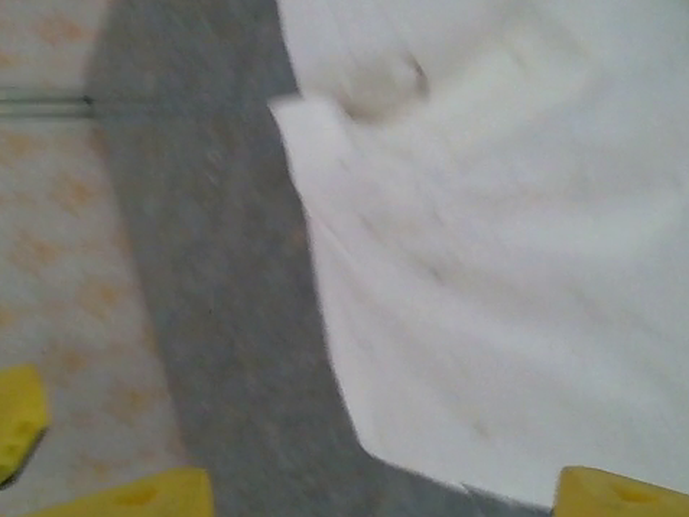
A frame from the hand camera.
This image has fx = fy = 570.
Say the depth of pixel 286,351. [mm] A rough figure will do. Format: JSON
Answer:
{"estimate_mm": 428}
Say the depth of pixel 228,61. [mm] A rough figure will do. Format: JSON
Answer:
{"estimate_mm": 419}
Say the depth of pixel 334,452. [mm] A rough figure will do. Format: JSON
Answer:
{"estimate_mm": 398}
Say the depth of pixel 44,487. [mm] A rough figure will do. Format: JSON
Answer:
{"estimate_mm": 668}
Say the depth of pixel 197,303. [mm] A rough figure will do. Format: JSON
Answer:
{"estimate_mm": 557}
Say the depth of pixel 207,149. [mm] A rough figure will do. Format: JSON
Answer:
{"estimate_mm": 476}
